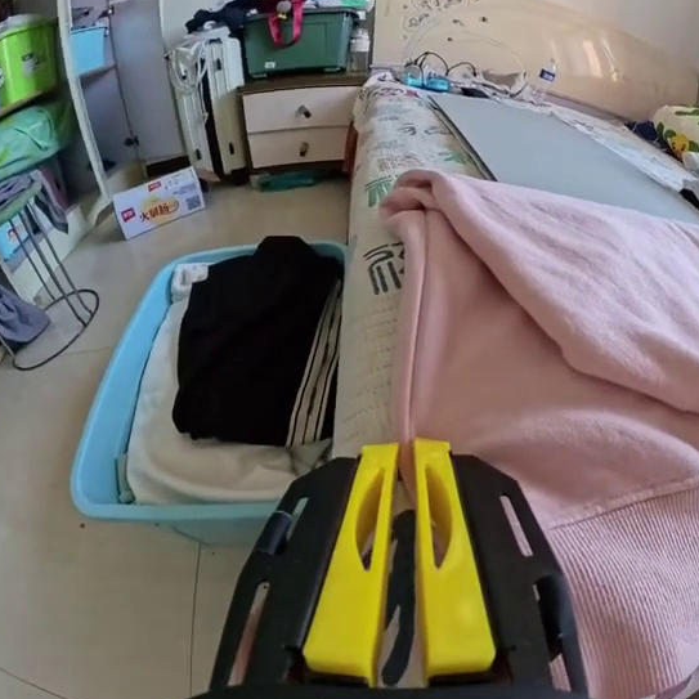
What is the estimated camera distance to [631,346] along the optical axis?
0.150m

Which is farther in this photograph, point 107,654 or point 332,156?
point 332,156

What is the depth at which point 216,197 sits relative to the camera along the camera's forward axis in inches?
69.78

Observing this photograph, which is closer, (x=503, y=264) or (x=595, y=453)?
(x=595, y=453)

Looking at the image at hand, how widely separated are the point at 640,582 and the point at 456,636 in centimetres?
10.4

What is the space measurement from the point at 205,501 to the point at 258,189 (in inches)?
68.65

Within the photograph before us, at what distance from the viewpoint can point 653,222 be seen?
0.980 feet

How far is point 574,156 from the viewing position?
643 millimetres

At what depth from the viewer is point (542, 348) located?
183 mm

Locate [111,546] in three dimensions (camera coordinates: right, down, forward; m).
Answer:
(-0.526, 0.375, 0.606)

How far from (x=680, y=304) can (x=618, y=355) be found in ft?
0.336

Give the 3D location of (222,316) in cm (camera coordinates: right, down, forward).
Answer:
(-20.5, -5.9, 57.7)

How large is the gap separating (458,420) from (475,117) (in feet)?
3.222

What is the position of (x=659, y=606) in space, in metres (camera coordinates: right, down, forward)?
(0.116, 0.090, 0.078)

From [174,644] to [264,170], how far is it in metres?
1.901

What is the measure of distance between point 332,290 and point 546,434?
0.545m

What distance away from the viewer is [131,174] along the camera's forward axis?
2.073 metres

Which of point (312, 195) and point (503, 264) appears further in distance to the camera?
point (312, 195)

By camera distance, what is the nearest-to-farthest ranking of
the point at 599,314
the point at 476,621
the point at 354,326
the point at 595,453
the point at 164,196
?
the point at 476,621
the point at 595,453
the point at 599,314
the point at 354,326
the point at 164,196

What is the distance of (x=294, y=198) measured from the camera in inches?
66.59

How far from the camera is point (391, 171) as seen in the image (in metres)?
0.510

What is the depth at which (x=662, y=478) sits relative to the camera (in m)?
0.113

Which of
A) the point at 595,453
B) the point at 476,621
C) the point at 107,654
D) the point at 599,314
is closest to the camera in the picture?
the point at 476,621
